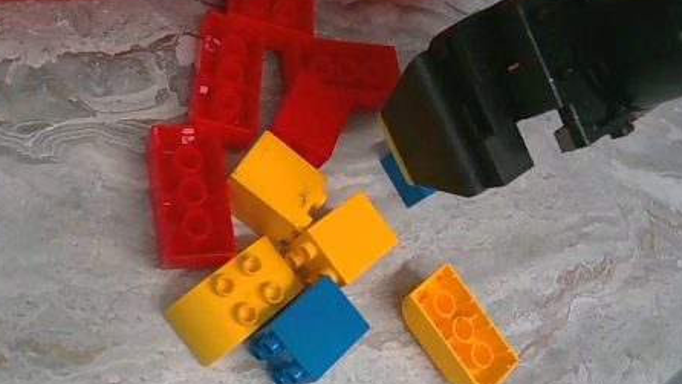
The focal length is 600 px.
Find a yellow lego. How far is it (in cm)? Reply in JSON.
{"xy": [448, 322], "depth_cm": 30.6}
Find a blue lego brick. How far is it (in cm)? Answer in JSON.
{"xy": [320, 326], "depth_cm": 26.5}
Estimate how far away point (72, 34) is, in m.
0.297
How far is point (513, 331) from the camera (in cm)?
34.3
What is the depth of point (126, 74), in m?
0.301
